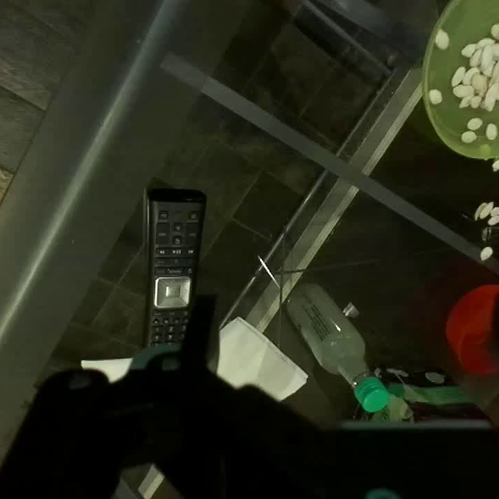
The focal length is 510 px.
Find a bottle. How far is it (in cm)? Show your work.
Location: (333, 340)
Opposite edges: (320, 363), (358, 332)
Apparent size = √((358 − 320)² + (363 − 332)²) = 49 px
Physical size ≈ 4.7 cm
Depth = focal length × physical size ÷ apparent size = 510 × 4.7 ÷ 49 = 48.9 cm
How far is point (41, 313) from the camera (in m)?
0.460
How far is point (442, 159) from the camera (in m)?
0.540
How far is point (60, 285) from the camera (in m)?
0.452
